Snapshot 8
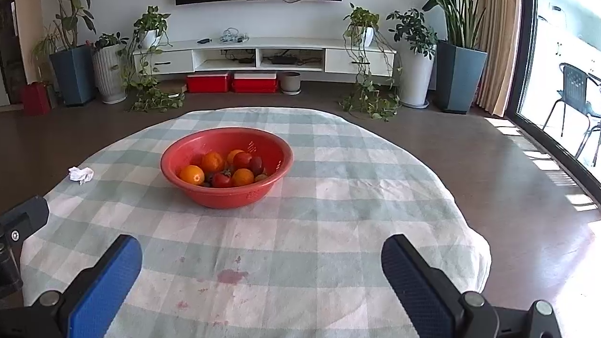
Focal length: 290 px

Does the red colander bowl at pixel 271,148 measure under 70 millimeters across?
no
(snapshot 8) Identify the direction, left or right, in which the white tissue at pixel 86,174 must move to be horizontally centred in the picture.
right
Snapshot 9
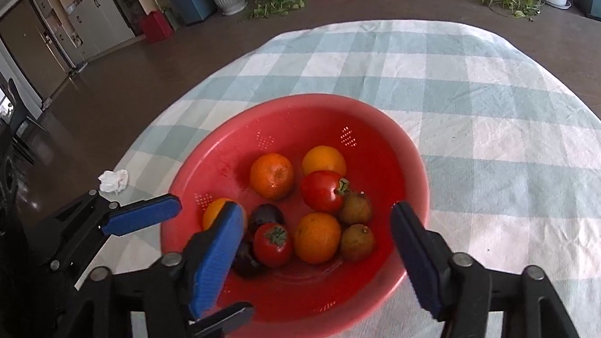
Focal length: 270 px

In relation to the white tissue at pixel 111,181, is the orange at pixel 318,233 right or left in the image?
right
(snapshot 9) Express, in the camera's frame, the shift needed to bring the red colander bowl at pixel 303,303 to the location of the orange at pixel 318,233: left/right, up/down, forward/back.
right: 10 millimeters; up: 45 millimeters; forward: 20 millimeters
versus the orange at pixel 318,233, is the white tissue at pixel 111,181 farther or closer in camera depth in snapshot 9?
farther
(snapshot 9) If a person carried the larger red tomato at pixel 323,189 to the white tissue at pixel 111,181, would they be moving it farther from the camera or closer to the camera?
farther
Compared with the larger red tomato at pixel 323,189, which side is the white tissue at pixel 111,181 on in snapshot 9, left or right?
left
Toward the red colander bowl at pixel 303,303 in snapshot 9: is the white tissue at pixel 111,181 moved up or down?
down
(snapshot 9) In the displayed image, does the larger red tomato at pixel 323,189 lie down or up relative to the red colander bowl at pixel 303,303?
up
